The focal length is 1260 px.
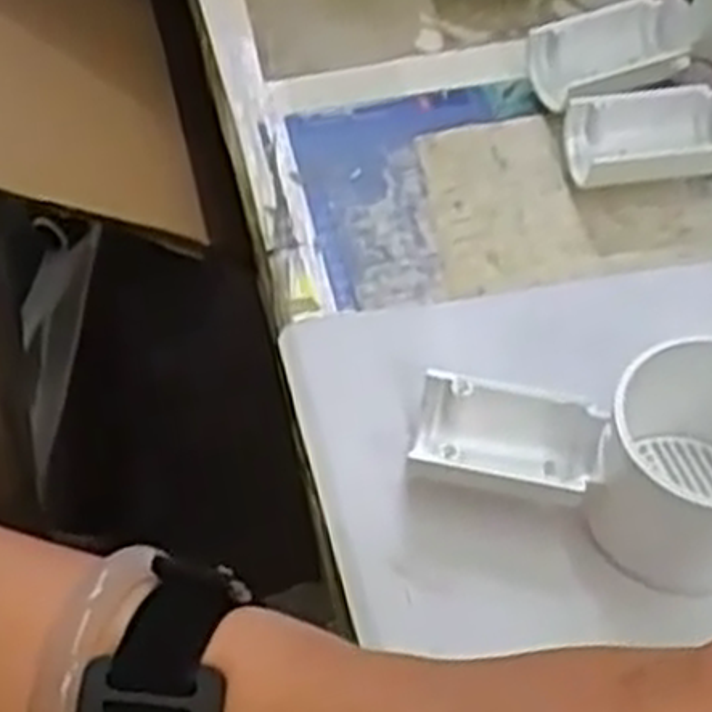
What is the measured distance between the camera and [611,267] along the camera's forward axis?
0.470 metres

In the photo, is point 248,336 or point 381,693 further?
point 248,336

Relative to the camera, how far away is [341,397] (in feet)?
1.406

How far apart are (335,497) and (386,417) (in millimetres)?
35

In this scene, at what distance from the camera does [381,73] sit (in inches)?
20.89

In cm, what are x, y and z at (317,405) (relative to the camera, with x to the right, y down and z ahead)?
(-1.3, 1.7, 42.6)

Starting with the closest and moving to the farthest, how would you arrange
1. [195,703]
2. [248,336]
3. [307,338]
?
1. [195,703]
2. [307,338]
3. [248,336]

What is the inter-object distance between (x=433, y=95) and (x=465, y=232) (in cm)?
7.5

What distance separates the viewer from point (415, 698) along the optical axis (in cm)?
28.6

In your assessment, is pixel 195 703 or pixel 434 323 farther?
pixel 434 323

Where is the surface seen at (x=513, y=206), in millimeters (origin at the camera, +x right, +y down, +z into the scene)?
(58, -55, 487)

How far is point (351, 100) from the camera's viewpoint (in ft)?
1.715

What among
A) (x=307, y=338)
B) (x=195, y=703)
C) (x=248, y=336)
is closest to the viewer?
(x=195, y=703)

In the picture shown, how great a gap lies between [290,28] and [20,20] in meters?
0.125

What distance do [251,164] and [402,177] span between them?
0.059 meters

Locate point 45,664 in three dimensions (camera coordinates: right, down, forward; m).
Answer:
(-0.077, 0.077, 0.303)

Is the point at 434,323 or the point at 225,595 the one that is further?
the point at 434,323

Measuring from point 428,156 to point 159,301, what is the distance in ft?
1.534

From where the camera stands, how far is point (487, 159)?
50.1 centimetres

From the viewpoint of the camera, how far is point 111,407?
96.3 cm

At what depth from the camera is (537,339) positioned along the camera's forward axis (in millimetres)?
452

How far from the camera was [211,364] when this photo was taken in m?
0.954

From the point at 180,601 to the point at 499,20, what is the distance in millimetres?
334
